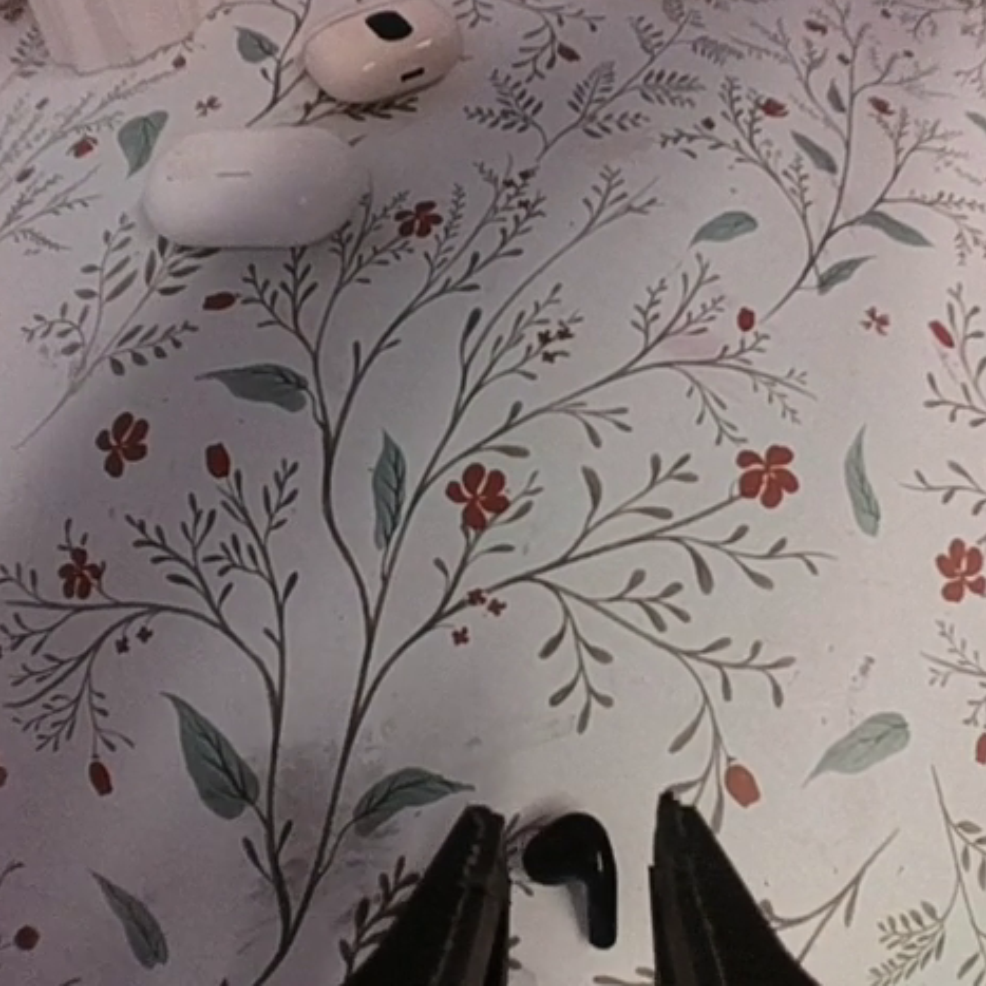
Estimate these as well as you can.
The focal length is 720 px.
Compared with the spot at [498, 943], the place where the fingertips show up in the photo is higher.
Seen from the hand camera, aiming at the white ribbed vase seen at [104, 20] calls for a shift up.
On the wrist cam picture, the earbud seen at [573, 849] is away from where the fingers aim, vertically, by 4 cm down.
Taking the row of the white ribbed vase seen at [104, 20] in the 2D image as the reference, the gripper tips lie below it.
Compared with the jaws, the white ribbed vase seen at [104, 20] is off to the left.
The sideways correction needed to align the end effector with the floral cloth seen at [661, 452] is 2 cm to the right.
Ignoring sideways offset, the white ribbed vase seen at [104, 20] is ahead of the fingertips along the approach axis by 18 cm.
